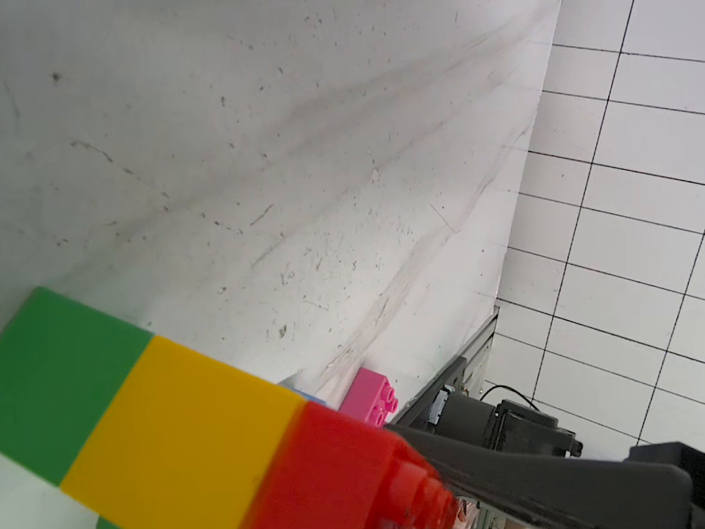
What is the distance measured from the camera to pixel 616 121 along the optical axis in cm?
58.8

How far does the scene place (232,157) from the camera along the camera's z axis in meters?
0.165

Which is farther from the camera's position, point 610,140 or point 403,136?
point 610,140

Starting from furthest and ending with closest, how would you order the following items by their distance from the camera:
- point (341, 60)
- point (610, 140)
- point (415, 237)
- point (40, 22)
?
point (610, 140) > point (415, 237) > point (341, 60) > point (40, 22)

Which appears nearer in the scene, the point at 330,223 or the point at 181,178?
the point at 181,178

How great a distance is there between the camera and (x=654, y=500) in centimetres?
9.9

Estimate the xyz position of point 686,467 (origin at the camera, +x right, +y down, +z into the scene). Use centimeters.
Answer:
(9.6, 5.5, 11.7)

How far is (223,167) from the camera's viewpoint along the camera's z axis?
0.533ft

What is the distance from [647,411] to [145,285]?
2.237ft

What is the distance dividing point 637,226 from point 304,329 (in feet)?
1.799

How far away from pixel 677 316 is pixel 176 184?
2.137 feet

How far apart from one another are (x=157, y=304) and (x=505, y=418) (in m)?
0.356

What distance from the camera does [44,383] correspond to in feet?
0.354

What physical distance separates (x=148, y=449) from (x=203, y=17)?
0.111 metres

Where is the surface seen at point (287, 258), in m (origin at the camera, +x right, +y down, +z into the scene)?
(-0.026, -0.002, 0.205)

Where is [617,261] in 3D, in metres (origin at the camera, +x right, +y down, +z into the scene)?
(0.373, -0.005, 0.601)

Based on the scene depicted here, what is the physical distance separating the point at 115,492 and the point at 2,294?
2.09 inches

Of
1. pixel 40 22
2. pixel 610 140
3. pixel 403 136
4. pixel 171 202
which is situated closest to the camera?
pixel 40 22

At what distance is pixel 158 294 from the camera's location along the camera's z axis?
0.498ft

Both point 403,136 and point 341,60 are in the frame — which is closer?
point 341,60

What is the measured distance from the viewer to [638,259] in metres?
0.586

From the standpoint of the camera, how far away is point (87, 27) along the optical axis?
0.389 feet

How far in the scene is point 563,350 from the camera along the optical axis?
2.132 ft
